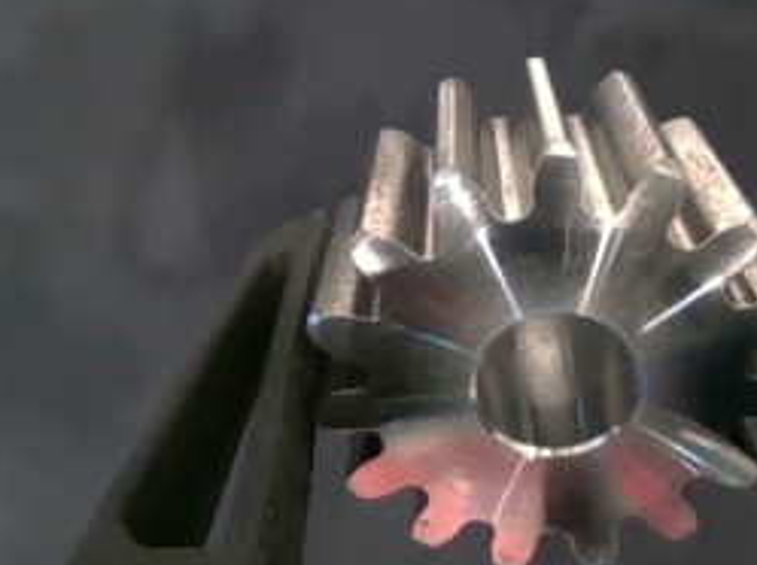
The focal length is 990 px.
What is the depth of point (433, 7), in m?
0.181
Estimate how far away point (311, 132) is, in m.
0.195
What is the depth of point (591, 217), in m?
0.092
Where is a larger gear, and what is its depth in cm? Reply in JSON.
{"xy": [554, 299], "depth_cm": 9.5}
